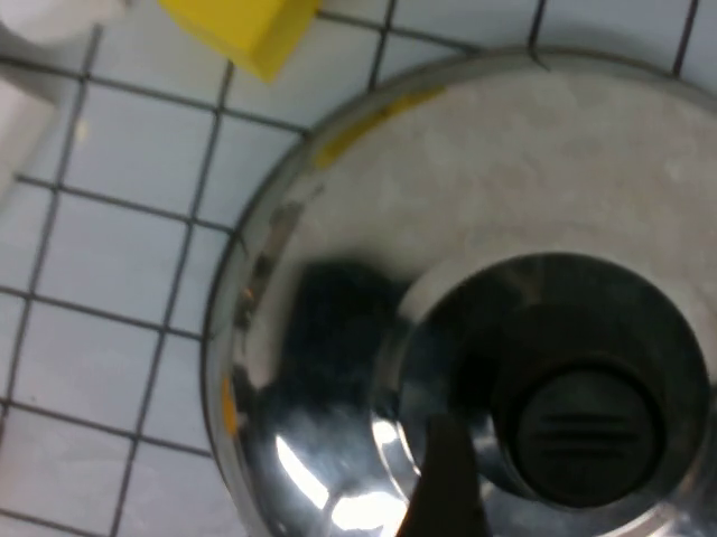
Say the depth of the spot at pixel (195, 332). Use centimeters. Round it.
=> 25 centimetres
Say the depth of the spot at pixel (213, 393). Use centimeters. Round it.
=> 23 centimetres
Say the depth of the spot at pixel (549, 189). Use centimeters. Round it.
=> 20 centimetres
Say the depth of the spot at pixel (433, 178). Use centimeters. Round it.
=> 20 centimetres
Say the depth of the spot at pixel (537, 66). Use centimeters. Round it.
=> 22 centimetres
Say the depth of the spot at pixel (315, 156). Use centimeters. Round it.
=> 22 centimetres
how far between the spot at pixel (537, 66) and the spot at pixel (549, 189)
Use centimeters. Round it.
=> 4 centimetres
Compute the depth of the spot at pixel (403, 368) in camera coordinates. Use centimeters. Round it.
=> 20 centimetres
